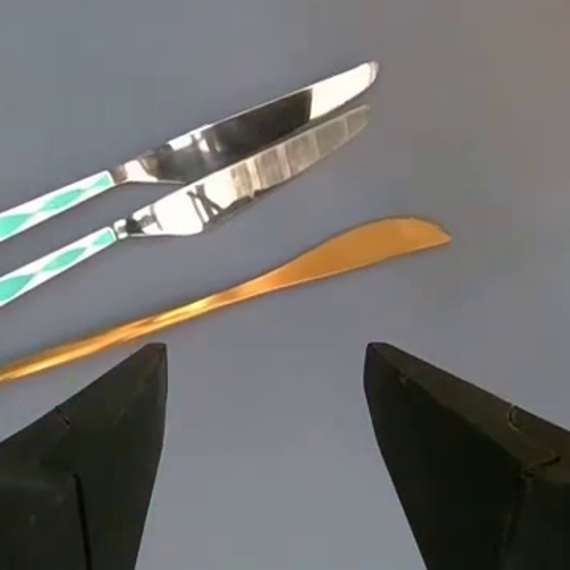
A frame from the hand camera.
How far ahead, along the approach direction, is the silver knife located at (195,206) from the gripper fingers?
0.110m
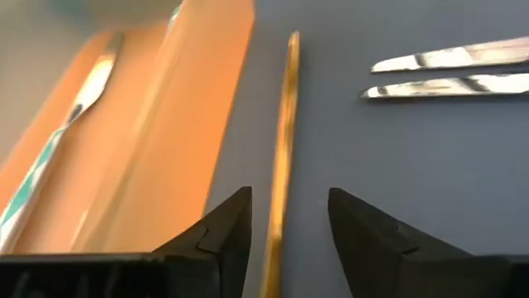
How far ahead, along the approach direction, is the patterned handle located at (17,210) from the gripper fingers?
0.030m
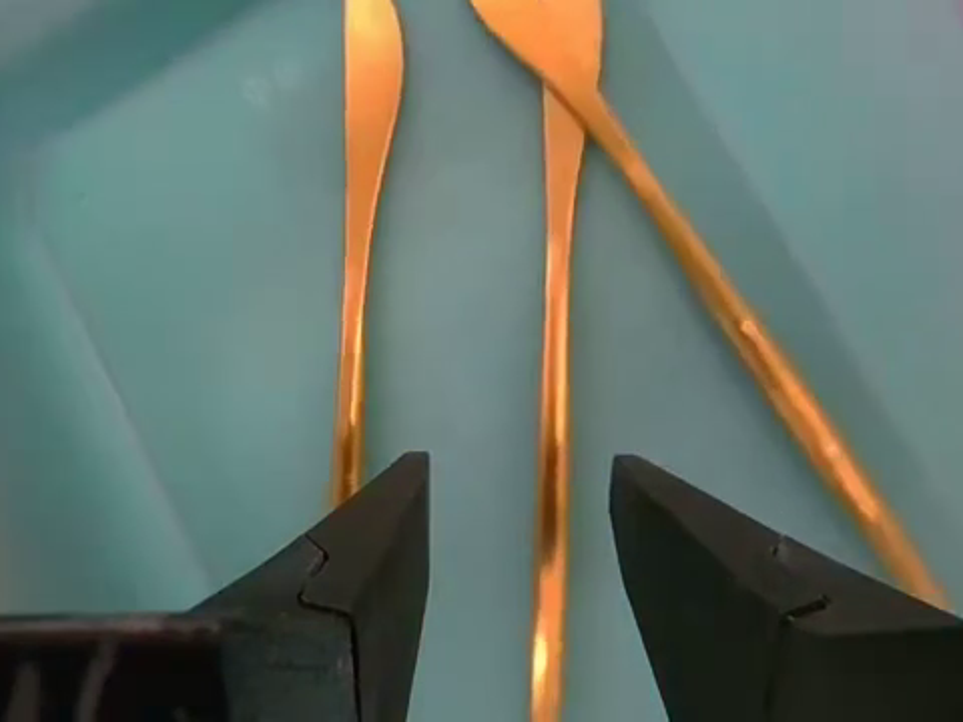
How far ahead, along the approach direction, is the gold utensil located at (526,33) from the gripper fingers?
0.077m
